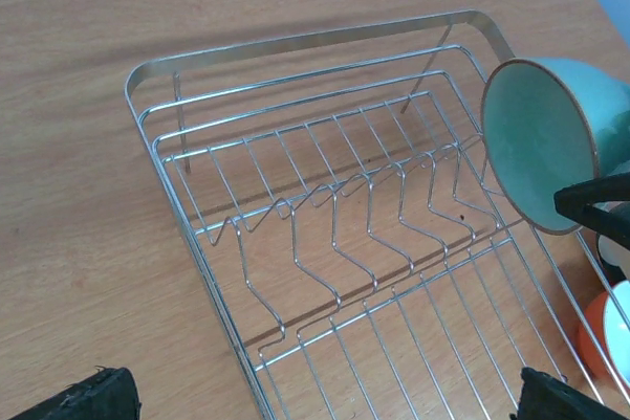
(1) How deep is the dish rack seen at (385, 295) relative to the fingertips, in the gripper's pointing direction? (Unit: cm) Answer in a sentence.
Solution: To be level with the dish rack seen at (385, 295), the gripper must still advance 24.1 cm.
(2) Quick one: lateral offset from the jaws to the dish rack seen at (385, 295)? (Unit: cm) Answer in a sentence.
Solution: The side-to-side move that centers the gripper on the dish rack seen at (385, 295) is 5.3 cm right.
